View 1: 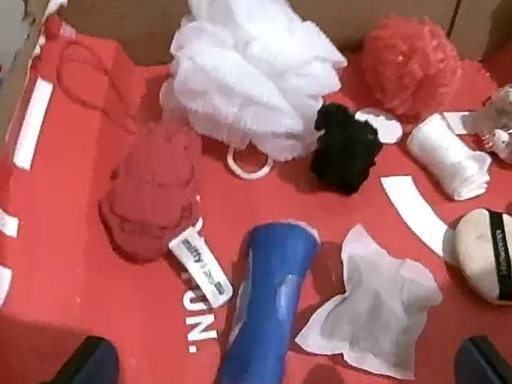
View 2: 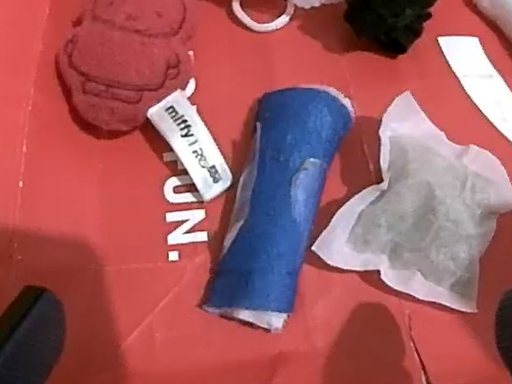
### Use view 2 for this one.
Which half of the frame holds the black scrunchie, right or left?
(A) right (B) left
A

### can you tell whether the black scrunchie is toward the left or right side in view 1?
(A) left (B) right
B

